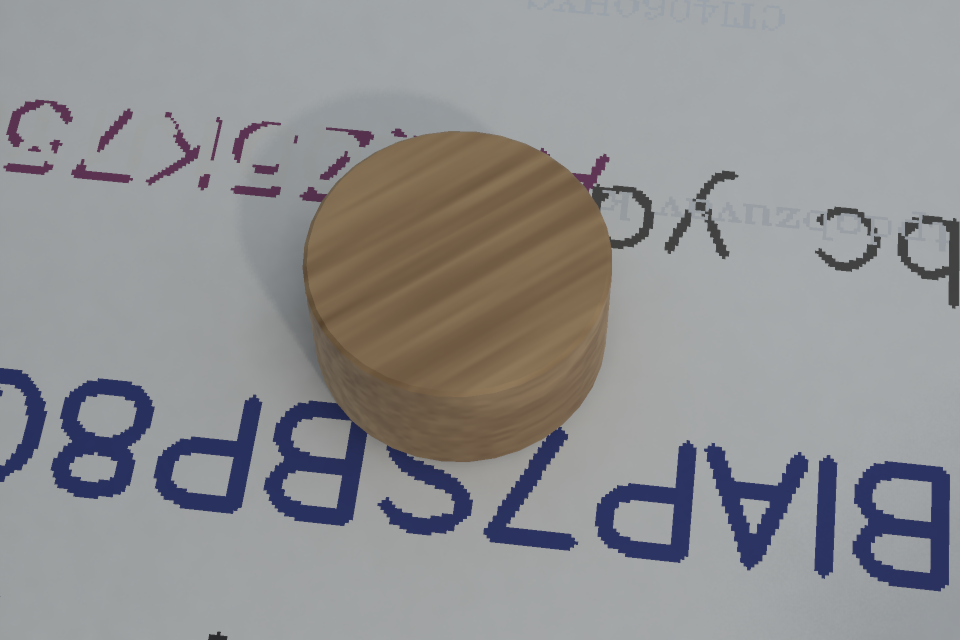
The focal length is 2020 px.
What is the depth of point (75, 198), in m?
0.40
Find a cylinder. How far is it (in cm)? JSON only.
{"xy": [458, 294], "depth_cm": 35.5}
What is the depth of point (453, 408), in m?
0.35
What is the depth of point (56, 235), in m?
0.39
